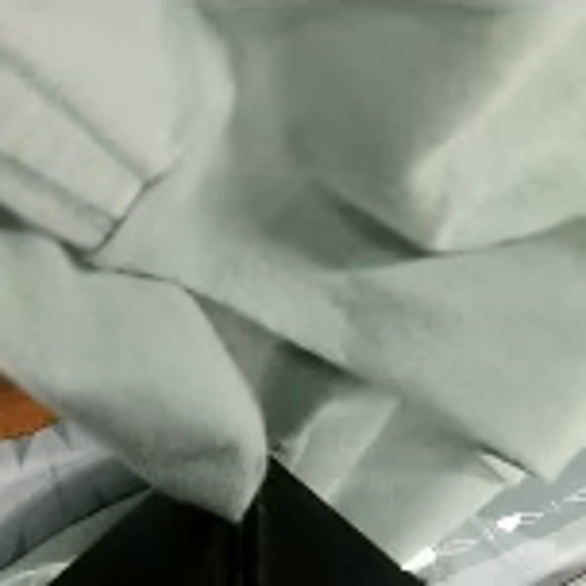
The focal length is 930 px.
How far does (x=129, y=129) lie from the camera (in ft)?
0.40

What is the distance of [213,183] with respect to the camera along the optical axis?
5.60 inches

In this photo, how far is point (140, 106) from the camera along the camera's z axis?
0.400ft

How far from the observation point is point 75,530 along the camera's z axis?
0.546ft

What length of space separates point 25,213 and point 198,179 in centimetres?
2.9

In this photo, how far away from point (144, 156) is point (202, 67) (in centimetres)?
1.4

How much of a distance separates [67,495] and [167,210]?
58 millimetres

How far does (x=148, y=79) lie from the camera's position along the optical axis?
0.397ft

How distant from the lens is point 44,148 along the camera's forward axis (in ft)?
0.38

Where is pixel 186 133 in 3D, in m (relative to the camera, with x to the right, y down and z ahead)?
(-0.015, -0.022, 0.129)

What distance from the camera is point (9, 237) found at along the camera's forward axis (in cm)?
12.2

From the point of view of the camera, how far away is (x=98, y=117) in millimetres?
119

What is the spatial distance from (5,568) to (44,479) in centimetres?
1.9

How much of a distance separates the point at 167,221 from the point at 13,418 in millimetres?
40

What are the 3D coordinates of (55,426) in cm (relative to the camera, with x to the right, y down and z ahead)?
(-3.9, 2.2, 15.0)

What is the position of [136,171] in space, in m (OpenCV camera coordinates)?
(-0.021, -0.017, 0.127)

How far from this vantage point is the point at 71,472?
0.16 meters

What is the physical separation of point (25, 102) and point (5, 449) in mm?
61
